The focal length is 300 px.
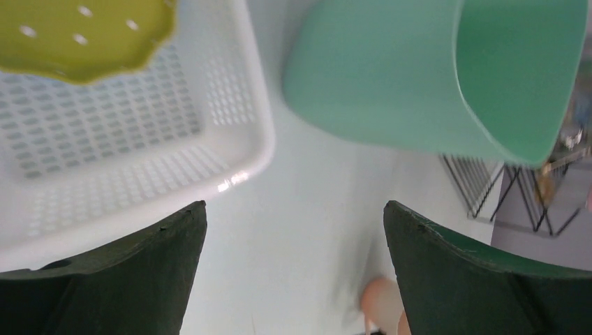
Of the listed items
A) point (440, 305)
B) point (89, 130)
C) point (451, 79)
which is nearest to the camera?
point (440, 305)

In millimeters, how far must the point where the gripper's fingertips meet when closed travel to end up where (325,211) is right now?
345

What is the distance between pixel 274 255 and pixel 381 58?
312 millimetres

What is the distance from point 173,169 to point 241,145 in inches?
2.87

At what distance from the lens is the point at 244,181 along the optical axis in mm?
407

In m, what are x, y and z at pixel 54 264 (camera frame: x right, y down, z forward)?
(-0.060, 0.024, 0.074)

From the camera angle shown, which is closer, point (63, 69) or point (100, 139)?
point (63, 69)

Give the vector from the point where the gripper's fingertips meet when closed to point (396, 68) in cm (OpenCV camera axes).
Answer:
(8.0, -9.9, 9.1)

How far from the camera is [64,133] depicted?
0.959 ft

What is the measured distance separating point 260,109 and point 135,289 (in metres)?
0.229

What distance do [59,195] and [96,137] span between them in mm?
66

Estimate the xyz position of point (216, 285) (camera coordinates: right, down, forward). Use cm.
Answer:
(-11.0, 15.7, 40.1)

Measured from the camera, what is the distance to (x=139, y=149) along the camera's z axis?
0.330 metres

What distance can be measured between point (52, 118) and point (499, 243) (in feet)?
3.226

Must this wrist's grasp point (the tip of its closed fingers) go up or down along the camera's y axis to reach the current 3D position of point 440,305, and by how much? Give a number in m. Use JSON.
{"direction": "down", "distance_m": 0.022}

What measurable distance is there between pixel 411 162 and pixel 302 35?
34.1cm

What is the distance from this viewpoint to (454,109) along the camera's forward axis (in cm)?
21.9

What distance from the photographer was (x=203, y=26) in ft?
1.013

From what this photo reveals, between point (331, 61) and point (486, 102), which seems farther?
point (486, 102)

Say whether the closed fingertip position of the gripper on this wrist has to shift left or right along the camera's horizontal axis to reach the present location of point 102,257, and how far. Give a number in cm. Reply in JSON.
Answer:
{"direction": "left", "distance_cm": 5.1}

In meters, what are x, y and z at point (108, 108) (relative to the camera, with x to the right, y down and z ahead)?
(-0.197, -0.062, 0.310)

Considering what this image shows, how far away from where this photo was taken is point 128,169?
0.314 m

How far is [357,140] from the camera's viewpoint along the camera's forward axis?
462mm

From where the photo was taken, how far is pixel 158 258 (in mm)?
98

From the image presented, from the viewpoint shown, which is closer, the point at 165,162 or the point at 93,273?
the point at 93,273

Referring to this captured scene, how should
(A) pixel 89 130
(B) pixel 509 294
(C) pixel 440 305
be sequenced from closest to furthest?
(B) pixel 509 294
(C) pixel 440 305
(A) pixel 89 130

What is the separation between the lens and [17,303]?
2.01 inches
